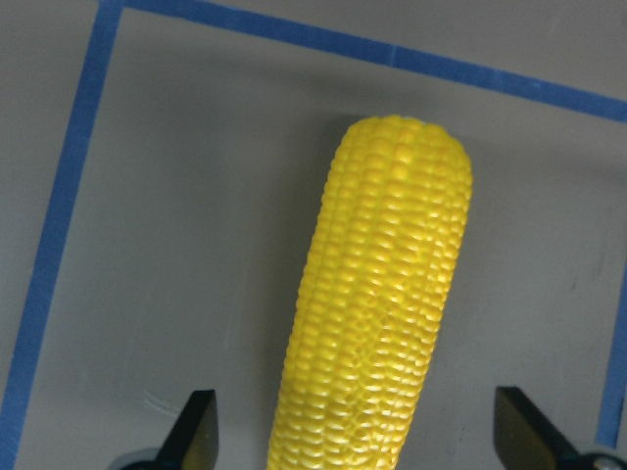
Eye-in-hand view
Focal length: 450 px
Q1. Tell me how far into the scene the point at column 361, row 364 sits, measured from the camera. [mm] Answer in JSON.
A1. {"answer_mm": 139}

Q2. Compared to the point at column 296, row 416, how much farther from the lens is the point at column 607, row 183? [mm] Answer in JSON.
A2. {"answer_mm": 48}

Q3. Pick the nearer of the point at column 70, row 323 and the point at column 390, row 152. Answer in JSON.
A3. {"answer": "point at column 390, row 152"}

Q4. Give the depth of the point at column 199, row 97 relative to the camera. [mm] Answer in JSON.
A4. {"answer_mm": 182}

Q5. Could you tell me how far apart the point at column 607, row 183 and the point at column 70, row 323 really are? [mm] Answer in JSON.
A5. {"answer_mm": 227}

